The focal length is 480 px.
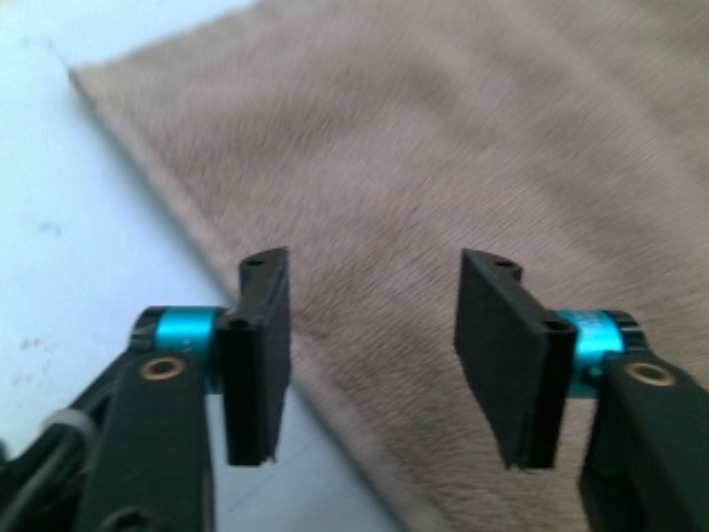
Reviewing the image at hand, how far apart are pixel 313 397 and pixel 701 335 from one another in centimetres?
10.2

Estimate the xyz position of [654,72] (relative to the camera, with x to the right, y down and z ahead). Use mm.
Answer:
(112, -73, 185)

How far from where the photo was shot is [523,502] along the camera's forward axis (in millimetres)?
93

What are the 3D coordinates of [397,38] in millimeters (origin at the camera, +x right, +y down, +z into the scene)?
(16, -86, 183)

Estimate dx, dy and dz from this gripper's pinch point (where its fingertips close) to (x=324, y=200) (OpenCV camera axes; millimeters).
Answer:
(-12, -27, 27)

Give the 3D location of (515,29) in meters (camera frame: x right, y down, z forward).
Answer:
(0.062, -0.092, 0.190)

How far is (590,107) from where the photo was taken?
0.563 ft

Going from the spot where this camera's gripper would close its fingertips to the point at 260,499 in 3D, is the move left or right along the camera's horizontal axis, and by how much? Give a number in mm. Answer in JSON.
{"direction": "left", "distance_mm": 23}

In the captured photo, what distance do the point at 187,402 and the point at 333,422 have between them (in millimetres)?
55

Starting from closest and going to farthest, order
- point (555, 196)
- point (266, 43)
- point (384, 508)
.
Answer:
1. point (384, 508)
2. point (555, 196)
3. point (266, 43)

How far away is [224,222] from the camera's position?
13.3 cm

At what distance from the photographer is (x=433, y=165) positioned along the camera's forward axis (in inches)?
5.95

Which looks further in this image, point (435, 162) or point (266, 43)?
point (266, 43)

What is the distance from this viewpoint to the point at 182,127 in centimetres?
15.1

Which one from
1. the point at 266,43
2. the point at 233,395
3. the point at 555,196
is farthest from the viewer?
the point at 266,43

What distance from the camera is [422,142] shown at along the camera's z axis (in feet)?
0.511

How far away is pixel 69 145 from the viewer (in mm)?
143

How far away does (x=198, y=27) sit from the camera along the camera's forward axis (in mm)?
177

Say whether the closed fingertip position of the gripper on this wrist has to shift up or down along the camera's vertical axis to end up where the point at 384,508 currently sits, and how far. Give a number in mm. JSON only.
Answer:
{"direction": "down", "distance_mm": 44}

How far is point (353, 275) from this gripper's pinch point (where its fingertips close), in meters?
0.016

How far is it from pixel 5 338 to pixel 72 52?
11.0cm

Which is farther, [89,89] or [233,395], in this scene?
[89,89]

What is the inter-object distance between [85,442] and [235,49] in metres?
0.152

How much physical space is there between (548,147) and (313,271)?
0.090m

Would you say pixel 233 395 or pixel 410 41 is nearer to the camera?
pixel 233 395

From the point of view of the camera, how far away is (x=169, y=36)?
17.3cm

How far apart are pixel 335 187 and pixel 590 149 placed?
86 millimetres
